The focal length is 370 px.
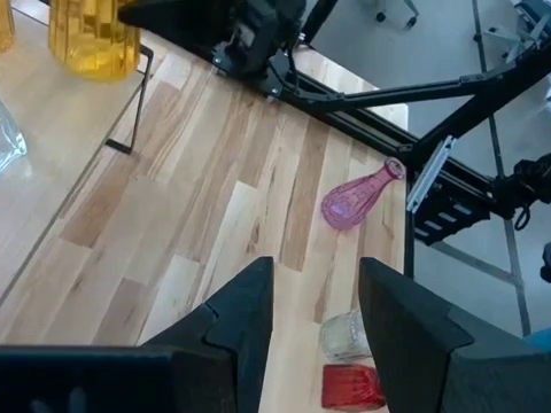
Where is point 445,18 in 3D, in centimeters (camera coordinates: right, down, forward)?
(156.4, -172.1, 335.0)

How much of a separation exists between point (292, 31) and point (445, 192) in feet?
1.529

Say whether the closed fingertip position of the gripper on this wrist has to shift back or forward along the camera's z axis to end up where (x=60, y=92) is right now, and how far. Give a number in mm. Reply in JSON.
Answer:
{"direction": "forward", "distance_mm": 232}

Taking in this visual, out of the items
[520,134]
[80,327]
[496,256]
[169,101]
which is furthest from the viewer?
[520,134]

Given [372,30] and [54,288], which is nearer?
[54,288]

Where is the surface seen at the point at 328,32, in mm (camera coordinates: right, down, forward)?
(348, -1130, 2409)

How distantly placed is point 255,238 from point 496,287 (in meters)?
1.902

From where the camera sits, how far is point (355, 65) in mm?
2364

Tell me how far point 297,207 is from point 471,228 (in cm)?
184.1

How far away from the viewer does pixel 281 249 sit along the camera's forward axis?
540 millimetres

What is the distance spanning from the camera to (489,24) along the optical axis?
3549 mm

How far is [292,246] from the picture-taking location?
0.548m

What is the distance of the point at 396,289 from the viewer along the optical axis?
8.2 centimetres

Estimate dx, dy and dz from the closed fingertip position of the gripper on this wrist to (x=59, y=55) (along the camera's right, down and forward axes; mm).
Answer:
(-180, -136, 181)

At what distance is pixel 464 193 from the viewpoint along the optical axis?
0.771 metres

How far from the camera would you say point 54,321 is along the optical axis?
0.387m

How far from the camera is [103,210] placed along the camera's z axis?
1.503 ft

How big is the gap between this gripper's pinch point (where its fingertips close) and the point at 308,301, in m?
0.427

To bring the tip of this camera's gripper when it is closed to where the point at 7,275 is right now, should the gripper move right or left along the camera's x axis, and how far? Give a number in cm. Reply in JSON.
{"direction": "left", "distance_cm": 20.2}

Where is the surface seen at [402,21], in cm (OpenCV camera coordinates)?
(101.5, -148.2, 293.6)

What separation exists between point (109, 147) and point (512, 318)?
2.123 m

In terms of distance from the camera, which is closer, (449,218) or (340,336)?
(340,336)

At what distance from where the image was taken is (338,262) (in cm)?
57.1

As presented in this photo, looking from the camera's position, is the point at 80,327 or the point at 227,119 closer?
the point at 80,327

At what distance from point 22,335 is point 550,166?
0.885 m

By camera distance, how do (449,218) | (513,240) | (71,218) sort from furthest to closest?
1. (513,240)
2. (449,218)
3. (71,218)

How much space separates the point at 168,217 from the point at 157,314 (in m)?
0.125
